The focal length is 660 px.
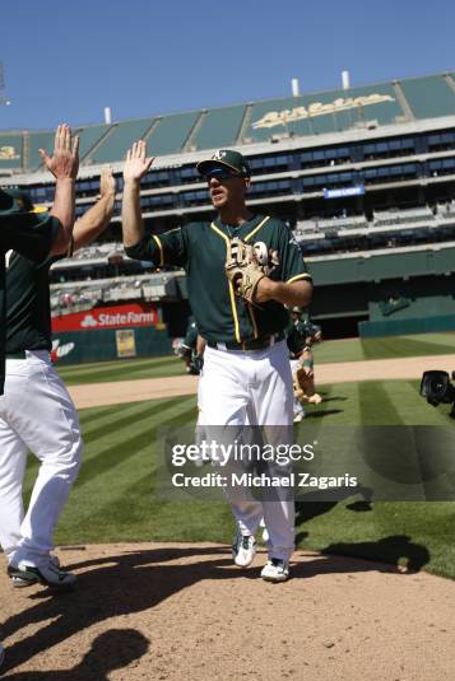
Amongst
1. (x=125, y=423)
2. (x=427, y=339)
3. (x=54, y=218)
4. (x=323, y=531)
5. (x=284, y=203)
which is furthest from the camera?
(x=284, y=203)

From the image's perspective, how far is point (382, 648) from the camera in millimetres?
3025

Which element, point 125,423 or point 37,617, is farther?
point 125,423

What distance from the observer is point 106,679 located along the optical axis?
2.83 metres

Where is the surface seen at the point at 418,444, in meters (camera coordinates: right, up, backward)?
(2.23, -1.22, -7.77)

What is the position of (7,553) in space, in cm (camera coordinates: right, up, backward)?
(-137, -132, -411)

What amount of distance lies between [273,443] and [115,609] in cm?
130

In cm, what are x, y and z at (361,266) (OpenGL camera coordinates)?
(973, 538, -4833)

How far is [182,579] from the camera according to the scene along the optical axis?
159 inches

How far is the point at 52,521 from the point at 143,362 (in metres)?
32.6

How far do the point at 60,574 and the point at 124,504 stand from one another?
96.4 inches

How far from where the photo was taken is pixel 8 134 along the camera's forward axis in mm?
65186

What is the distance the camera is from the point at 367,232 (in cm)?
5188

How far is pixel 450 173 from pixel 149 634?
54.2 meters

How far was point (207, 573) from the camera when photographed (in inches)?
164

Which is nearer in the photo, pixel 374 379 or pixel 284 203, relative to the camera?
pixel 374 379

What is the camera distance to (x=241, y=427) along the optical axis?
404 centimetres

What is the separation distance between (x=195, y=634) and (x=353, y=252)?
49.5 meters

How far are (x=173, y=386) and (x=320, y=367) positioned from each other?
5.28m

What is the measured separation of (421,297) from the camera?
48206 millimetres

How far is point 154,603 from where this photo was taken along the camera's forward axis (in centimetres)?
362

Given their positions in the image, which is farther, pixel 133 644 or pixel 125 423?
pixel 125 423

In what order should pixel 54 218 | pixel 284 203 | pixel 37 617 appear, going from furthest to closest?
pixel 284 203, pixel 37 617, pixel 54 218
